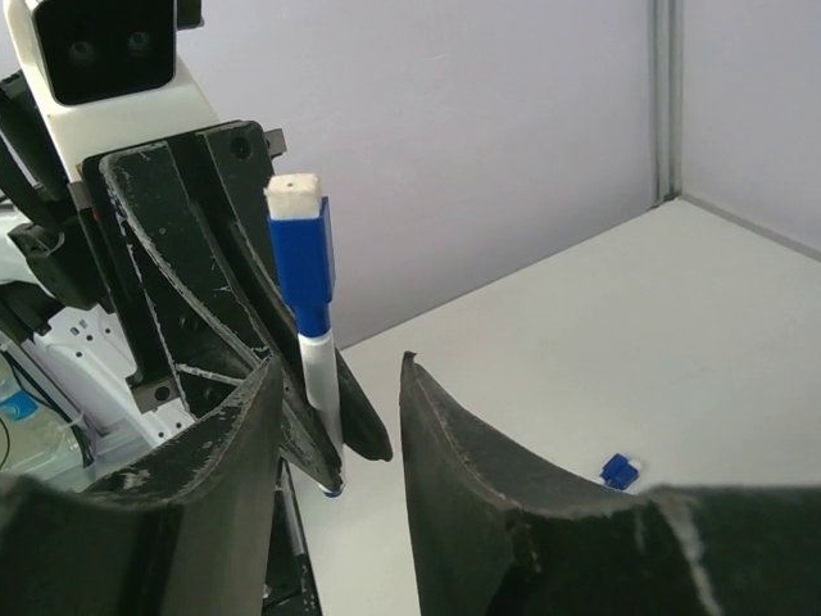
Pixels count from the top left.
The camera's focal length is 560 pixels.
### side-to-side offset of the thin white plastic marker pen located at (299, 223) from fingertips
Probably 0.009 m to the left.

